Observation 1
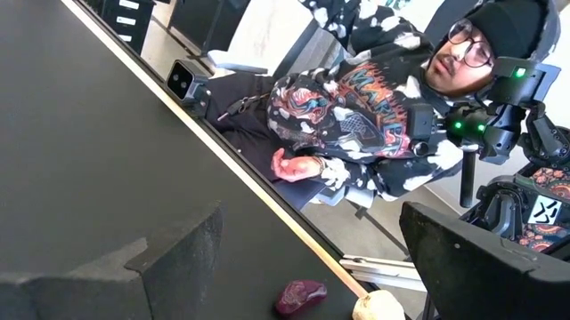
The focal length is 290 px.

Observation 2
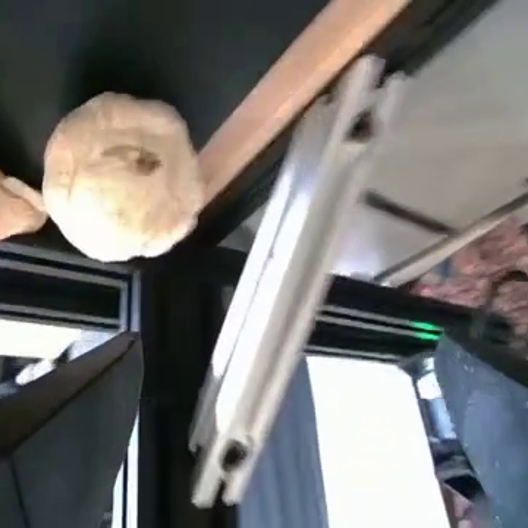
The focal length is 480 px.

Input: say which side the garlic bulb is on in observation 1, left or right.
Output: right
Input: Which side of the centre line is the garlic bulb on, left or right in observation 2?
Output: left
